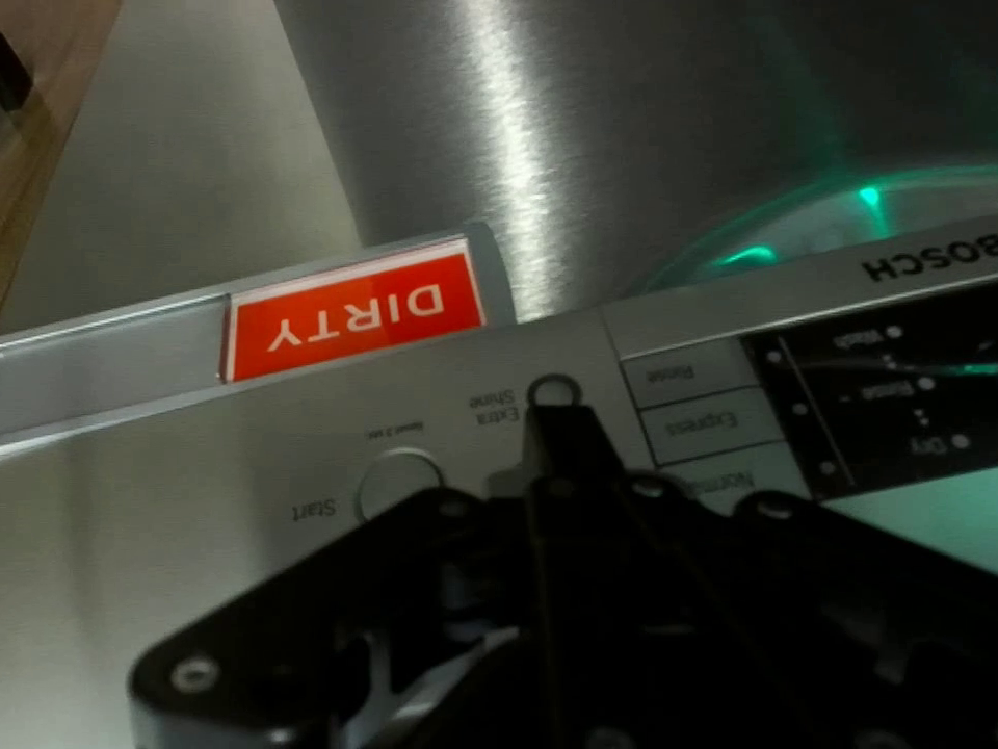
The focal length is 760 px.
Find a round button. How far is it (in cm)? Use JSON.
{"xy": [401, 471], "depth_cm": 18.6}
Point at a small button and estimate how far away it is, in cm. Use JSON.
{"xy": [720, 422], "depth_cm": 17.6}
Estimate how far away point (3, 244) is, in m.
0.350
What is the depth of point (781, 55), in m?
0.297
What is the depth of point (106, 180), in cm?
32.9
